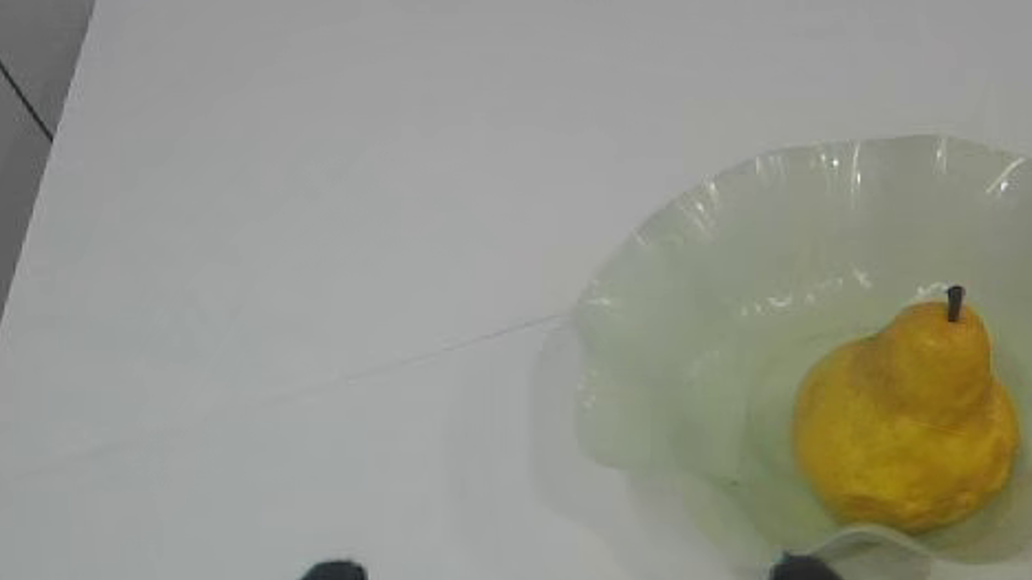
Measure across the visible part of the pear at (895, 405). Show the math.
Physical size ≈ 7.0 cm
Edge pixels: (859, 340), (962, 522)
Size in the image = √((962 - 859)² + (522 - 340)²) = 209 px
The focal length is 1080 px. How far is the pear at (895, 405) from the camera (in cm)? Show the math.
Distance = focal length · physical size / size in the image = 1080 · 7.0 / 209 = 36.2 cm
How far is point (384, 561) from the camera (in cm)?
44.0
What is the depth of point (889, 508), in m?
0.358
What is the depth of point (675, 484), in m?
0.390
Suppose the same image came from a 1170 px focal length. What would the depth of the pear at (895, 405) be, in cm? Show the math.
Distance = focal length · physical size / size in the image = 1170 · 7.0 / 209 = 39.2 cm
